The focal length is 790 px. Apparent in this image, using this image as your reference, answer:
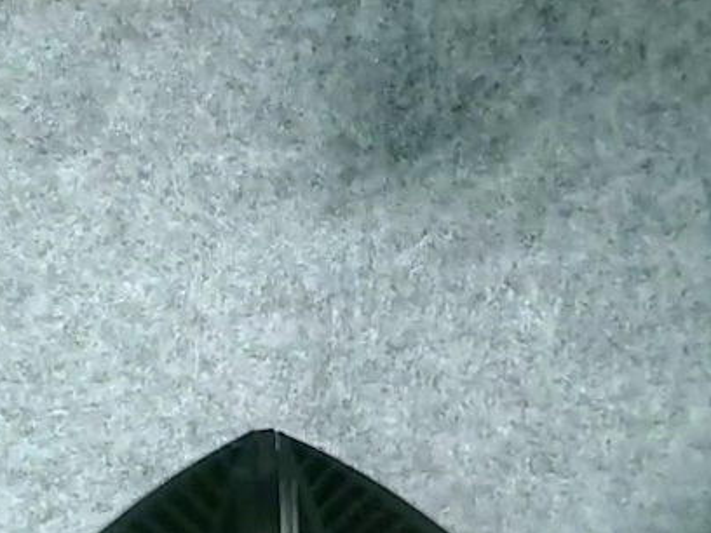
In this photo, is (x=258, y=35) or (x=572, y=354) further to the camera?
(x=572, y=354)

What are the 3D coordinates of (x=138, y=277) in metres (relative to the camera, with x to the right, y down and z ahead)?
(-0.050, 0.003, 0.178)

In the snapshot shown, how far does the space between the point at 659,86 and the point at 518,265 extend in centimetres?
4.7

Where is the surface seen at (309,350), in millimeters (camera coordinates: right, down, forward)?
(-11, 20, 186)

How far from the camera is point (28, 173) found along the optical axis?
0.171 meters

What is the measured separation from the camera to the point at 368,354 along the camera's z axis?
0.186m

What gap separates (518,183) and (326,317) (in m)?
0.052

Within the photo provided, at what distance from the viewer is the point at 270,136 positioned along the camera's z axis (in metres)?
0.170

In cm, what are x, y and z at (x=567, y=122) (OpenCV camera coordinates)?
(4.5, -3.0, 17.2)

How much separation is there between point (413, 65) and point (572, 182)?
43 mm

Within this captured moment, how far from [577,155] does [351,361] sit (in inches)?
2.70

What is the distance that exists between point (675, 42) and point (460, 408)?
0.092 metres

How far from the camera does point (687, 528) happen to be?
201 mm

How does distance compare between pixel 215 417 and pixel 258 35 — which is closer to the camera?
pixel 258 35

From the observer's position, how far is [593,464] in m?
0.195

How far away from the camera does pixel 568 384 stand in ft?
0.621

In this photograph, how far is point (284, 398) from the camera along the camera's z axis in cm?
18.9

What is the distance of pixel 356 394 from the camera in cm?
18.9

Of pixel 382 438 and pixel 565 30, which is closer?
pixel 565 30

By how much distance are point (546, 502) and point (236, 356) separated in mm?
86

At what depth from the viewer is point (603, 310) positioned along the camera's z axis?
185mm
